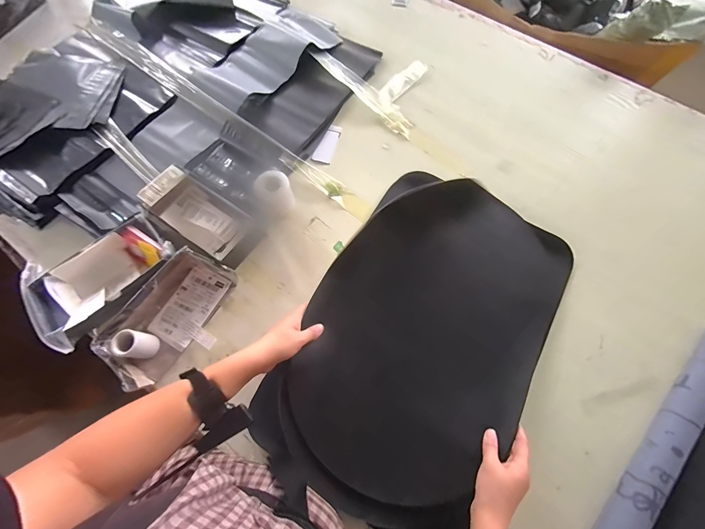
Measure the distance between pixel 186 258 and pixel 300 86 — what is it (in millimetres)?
488

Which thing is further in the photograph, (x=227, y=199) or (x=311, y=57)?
(x=311, y=57)

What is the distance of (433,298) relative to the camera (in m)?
0.754

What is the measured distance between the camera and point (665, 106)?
2.388 feet

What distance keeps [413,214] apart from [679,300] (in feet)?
1.640

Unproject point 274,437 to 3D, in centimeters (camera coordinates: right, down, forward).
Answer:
(-11.6, 25.6, 44.5)

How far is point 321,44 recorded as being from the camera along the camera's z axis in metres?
0.756

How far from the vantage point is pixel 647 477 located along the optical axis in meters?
0.440

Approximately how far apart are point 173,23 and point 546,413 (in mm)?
1221

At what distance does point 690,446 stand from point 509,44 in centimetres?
92.2

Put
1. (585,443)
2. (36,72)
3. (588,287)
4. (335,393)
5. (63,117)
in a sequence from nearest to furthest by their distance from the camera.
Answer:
(335,393) < (585,443) < (588,287) < (63,117) < (36,72)

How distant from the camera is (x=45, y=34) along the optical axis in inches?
33.61

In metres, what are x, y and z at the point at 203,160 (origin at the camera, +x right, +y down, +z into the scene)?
(-0.322, -0.225, 0.650)

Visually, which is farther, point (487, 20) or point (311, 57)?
point (487, 20)

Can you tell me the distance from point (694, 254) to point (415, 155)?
56.7 cm

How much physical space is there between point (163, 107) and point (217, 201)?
0.990 feet

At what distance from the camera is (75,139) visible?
65.0 centimetres

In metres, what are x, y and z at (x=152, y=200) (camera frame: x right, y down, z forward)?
(-0.374, -0.119, 0.562)

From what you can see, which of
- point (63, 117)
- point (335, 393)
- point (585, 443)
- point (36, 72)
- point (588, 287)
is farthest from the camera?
point (36, 72)

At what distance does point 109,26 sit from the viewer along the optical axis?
2.591 ft

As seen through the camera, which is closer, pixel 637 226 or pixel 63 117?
pixel 637 226

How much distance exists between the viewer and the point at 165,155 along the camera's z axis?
647mm

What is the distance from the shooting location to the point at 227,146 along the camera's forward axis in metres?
0.666
